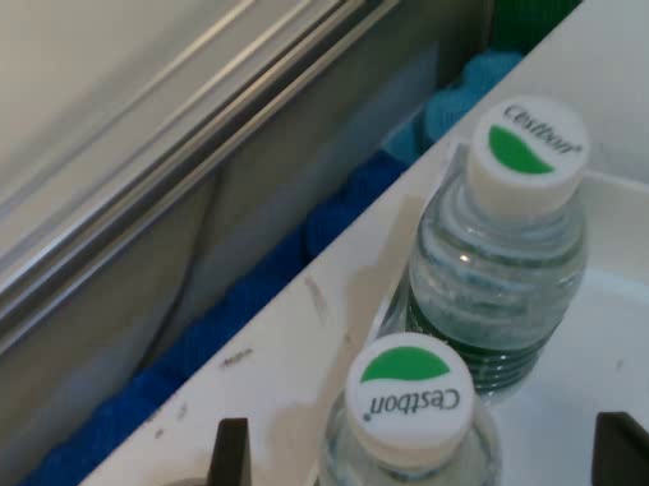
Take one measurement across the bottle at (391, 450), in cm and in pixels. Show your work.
Actual size ≈ 5.1 cm
Edges: (321, 450), (498, 450)
Apparent size = 498 − 321 = 177 px
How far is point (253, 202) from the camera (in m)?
0.58
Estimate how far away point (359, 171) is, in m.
0.66
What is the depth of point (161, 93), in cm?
45.2
